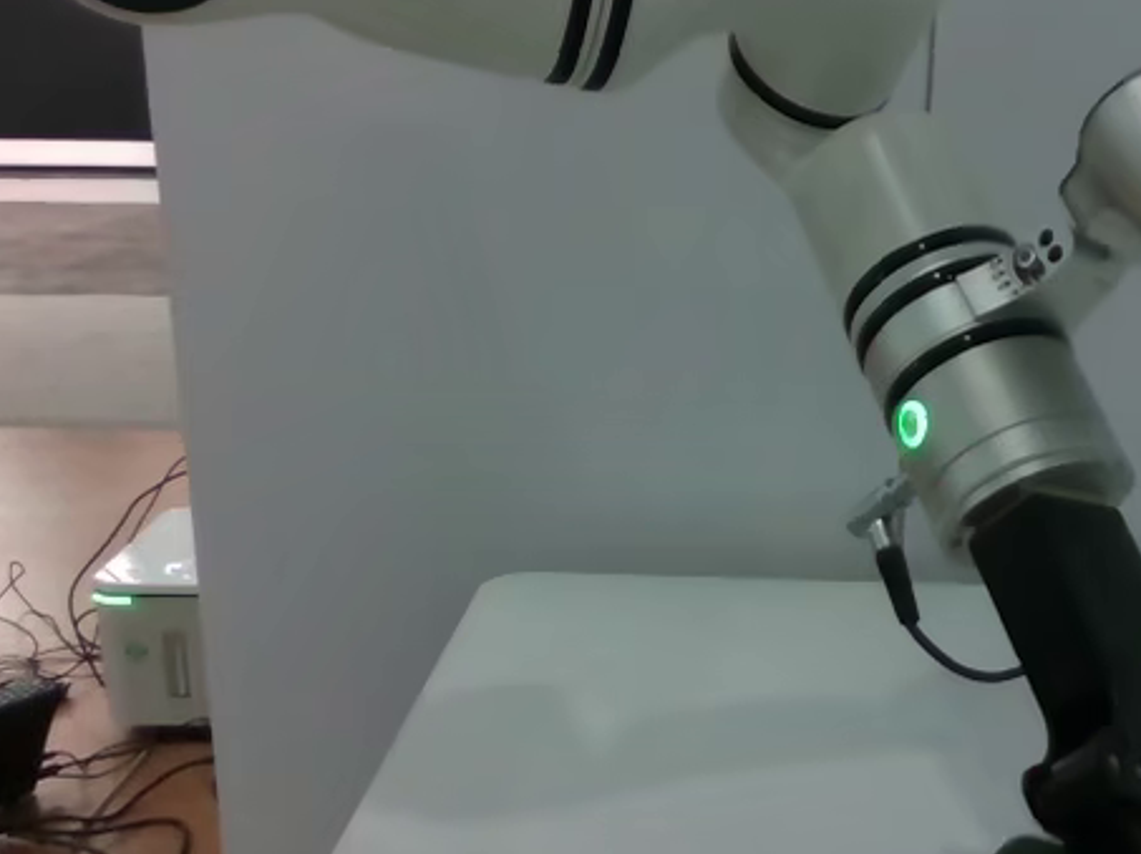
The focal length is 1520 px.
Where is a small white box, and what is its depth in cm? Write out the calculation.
Pixel: (154, 620)
Edges: (139, 533), (157, 731)
Size in the image = sqrt((157 - 139)**2 + (731 - 533)**2) = 199 px
Physical size ~ 31.9 cm
Distance = focal length * physical size / size in the image = 1520 * 31.9 / 199 = 243.7 cm
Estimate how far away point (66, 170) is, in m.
6.07
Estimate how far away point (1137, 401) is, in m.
0.81
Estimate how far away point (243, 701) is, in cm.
88.4
